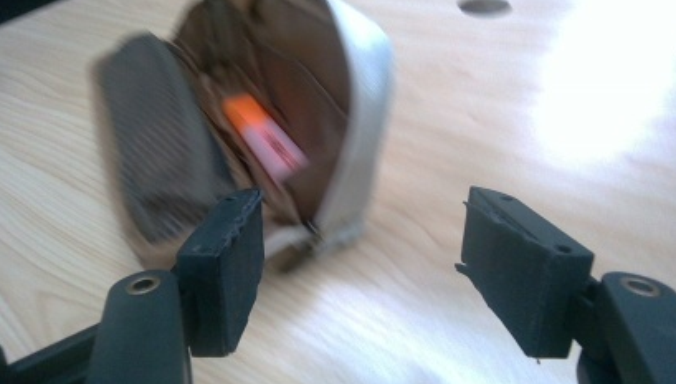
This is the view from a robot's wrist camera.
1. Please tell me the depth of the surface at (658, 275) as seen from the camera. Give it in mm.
164
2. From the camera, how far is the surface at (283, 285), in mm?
179
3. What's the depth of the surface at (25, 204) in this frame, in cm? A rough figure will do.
23
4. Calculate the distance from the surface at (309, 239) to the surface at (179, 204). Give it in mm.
65
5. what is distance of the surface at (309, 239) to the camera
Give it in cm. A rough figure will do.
18
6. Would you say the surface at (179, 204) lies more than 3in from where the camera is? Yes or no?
Yes.
